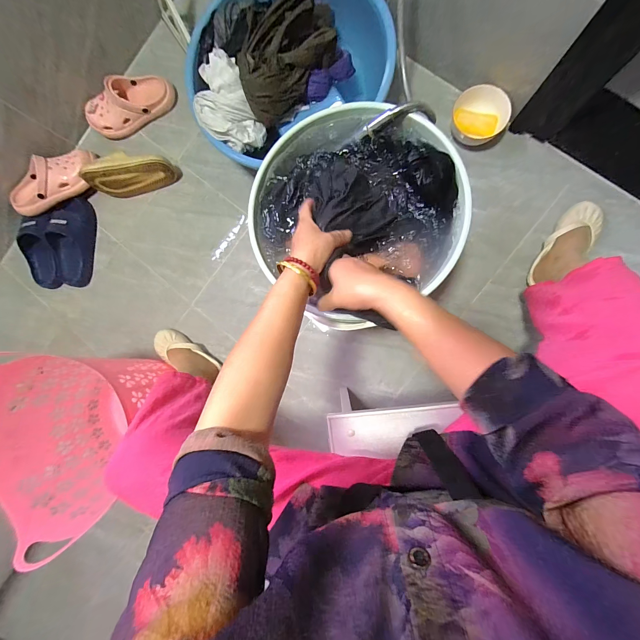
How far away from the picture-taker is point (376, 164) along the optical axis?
48.8cm

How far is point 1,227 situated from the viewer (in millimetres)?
937

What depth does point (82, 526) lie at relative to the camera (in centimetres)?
64.0

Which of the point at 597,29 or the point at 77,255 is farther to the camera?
the point at 77,255

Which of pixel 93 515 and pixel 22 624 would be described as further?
pixel 22 624

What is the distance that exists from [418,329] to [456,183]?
0.286m

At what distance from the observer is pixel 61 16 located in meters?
0.785

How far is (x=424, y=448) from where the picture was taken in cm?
42.7

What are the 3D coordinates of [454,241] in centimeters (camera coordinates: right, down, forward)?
(20.8, -12.1, 45.4)

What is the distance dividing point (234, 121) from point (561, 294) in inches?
30.31

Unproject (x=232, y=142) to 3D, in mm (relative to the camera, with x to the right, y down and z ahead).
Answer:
(-208, -421, 694)

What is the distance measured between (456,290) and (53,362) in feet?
3.362

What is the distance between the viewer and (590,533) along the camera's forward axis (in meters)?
0.192

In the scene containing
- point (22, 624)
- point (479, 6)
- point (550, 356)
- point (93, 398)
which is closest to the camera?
point (550, 356)

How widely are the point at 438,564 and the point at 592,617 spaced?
82 mm

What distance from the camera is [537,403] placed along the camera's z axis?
244 mm

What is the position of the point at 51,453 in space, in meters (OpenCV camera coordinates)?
(-0.689, 0.342, 0.752)

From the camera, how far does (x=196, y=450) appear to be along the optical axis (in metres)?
0.251

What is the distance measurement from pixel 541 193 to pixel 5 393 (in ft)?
4.354

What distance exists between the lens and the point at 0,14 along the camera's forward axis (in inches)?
27.54

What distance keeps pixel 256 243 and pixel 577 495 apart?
47.1 cm

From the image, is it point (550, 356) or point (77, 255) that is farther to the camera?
point (77, 255)

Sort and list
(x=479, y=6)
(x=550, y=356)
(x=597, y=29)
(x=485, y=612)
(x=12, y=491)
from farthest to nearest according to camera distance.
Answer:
(x=12, y=491) > (x=479, y=6) > (x=597, y=29) > (x=550, y=356) > (x=485, y=612)
